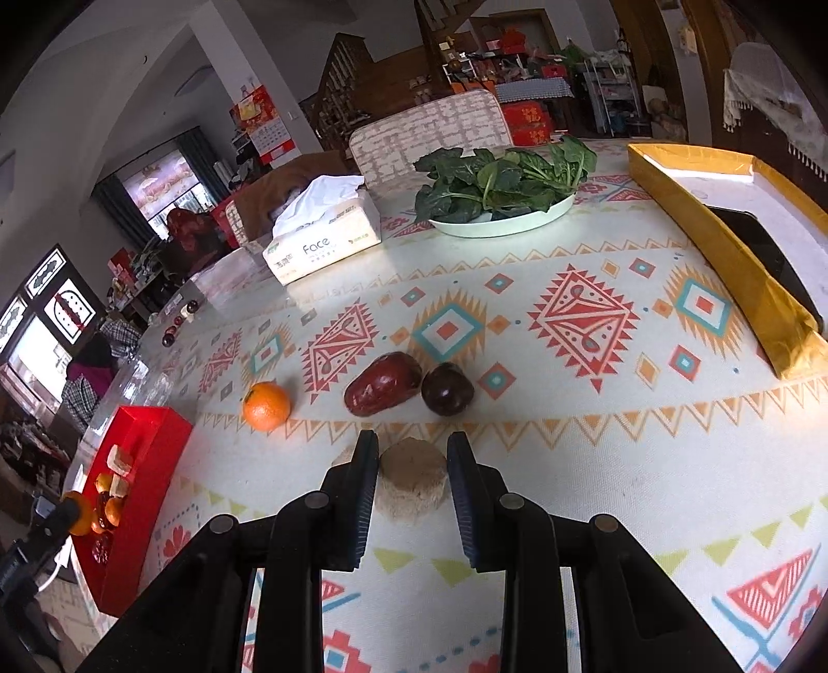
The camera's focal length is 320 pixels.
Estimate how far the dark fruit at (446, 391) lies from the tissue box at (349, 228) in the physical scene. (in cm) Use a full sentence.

In the real scene, the tissue box at (349, 228) and the dark fruit at (446, 391) are separated by 26 cm, point to point.

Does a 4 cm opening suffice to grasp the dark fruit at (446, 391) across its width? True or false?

True

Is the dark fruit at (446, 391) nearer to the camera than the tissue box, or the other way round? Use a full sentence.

Comparing the tissue box with the dark fruit at (446, 391), the nearer to the camera is the dark fruit.

